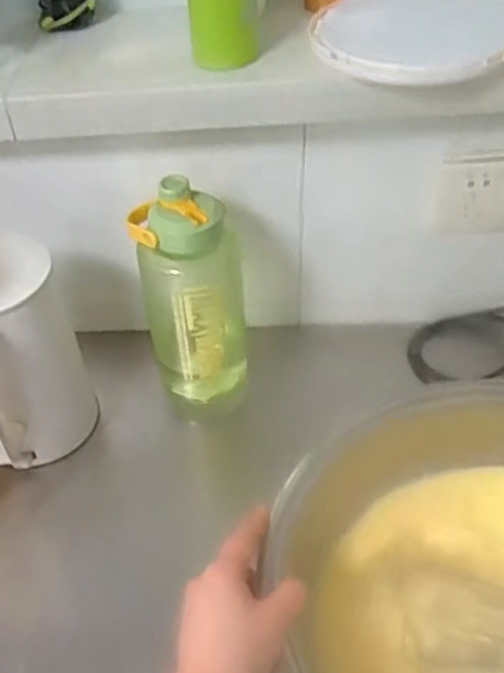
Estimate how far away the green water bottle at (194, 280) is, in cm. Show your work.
Edge pixels: (169, 175), (221, 410)
Physical size ≈ 27.4 cm
Size in the image = √((221 - 169)² + (410 - 175)²) = 241 px
Focal length ≈ 700 px
Depth = focal length · physical size / size in the image = 700 · 27.4 / 241 = 79.6 cm
